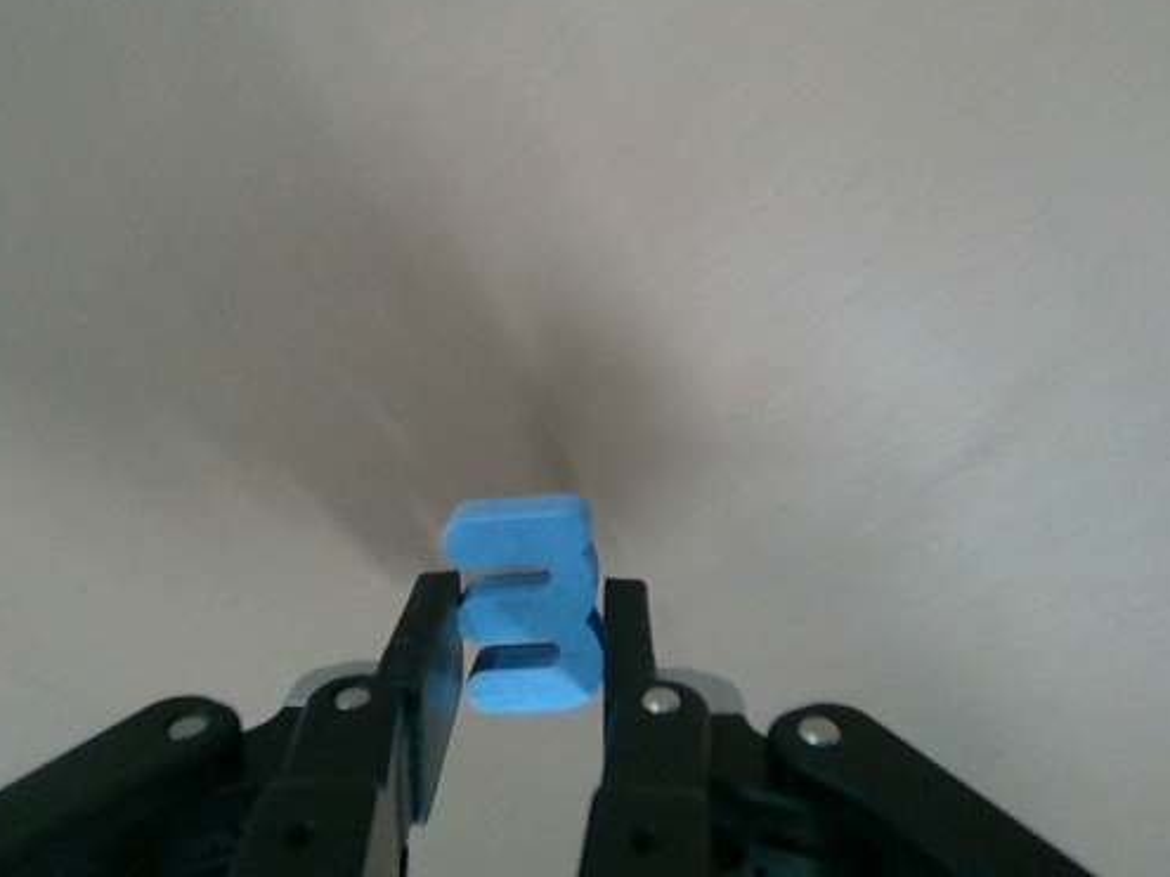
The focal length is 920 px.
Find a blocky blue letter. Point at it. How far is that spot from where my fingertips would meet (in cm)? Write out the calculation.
Where the fingertips would meet: at (529, 666), depth ≈ 16.4 cm
Blocky blue letter: at (521, 547), depth ≈ 14.2 cm
Ahead = object depth − fingertip depth = 14.2 − 16.4 = -2.2 cm
Right of the fingertips ≈ 0.0 cm
Down from the fingertips ≈ -2.7 cm
Total distance = √(ahead² + right² + down²) = √((-2.2)² + 0.0² + (-2.7)²) = 3.5 cm
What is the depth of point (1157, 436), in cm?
16.9
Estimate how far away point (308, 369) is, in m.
0.168
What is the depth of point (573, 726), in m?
0.182
